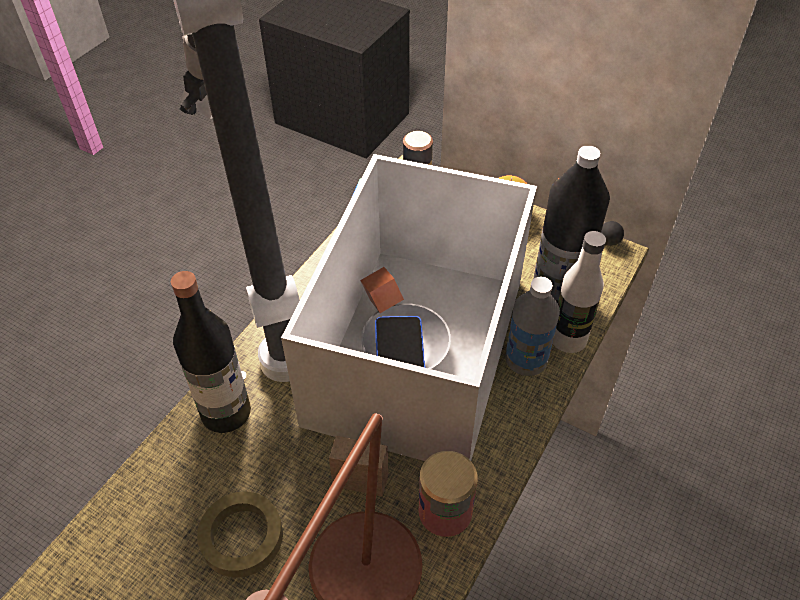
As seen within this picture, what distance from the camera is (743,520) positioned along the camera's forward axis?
2.076m

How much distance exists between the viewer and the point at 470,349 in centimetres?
126.2

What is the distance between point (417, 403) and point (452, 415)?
48 mm

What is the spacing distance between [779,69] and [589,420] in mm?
2111

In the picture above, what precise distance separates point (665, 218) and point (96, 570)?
1.212m

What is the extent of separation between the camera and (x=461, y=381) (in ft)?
3.154

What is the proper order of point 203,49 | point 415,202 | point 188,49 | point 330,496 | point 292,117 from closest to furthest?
point 330,496
point 203,49
point 188,49
point 415,202
point 292,117

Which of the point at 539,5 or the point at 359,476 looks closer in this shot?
the point at 359,476

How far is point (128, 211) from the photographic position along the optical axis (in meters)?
2.845

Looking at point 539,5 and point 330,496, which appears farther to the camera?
point 539,5

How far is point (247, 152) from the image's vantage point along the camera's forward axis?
3.174 ft

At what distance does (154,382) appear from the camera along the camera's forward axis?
236.5cm

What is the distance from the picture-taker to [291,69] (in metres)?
2.904

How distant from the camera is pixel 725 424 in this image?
2.264 metres

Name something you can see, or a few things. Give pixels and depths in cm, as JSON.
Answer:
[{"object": "bottle", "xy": [532, 329], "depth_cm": 114.4}, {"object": "block", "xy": [382, 289], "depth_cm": 124.2}]

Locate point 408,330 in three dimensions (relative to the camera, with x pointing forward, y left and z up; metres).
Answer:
(1.209, -0.013, -0.047)

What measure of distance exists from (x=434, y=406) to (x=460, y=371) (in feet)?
0.730

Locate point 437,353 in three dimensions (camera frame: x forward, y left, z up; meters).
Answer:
(1.241, -0.059, -0.085)
